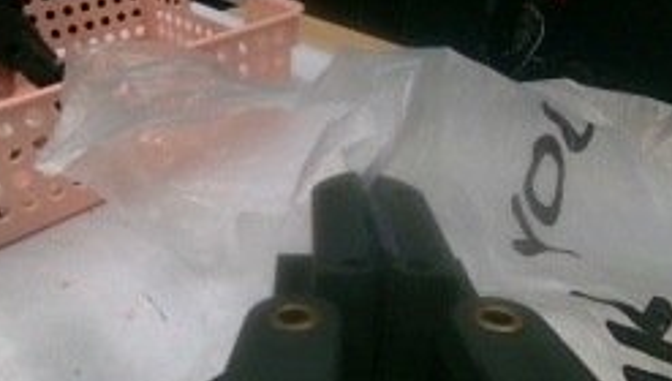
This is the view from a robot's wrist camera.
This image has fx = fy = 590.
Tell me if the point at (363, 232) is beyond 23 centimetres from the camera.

No

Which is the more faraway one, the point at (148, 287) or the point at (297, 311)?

The point at (148, 287)

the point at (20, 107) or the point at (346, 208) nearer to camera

The point at (346, 208)

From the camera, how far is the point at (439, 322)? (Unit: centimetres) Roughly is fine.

8 centimetres

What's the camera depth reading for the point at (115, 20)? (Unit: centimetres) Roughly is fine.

51 centimetres

